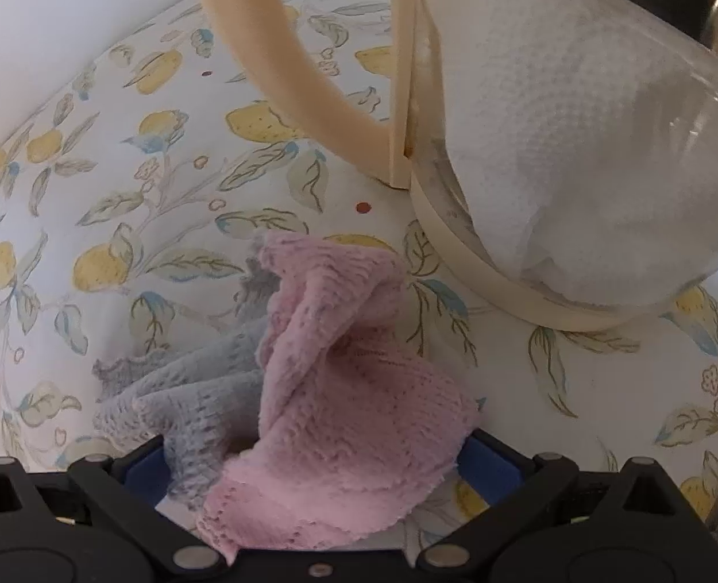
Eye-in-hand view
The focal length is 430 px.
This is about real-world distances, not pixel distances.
I want to know how far the spot at column 581, row 175 is from the spot at column 313, row 166.
=> 0.132 m
I want to know how far the spot at column 661, row 136 is from the spot at column 351, row 522.
=> 0.133 m
I want to know how far the spot at column 576, row 362 is from the spot at column 270, row 248.
=> 0.129 m
Say which is nearer to the lens: the spot at column 581, row 175 or the spot at column 313, row 166.
=> the spot at column 581, row 175
Say the depth of the spot at column 270, row 248.
=> 0.114 m
How far does the spot at column 464, row 258 lie from the point of view of this shot?
=> 0.159 m
Quick one: depth of the spot at column 351, row 522?
=> 0.118 m
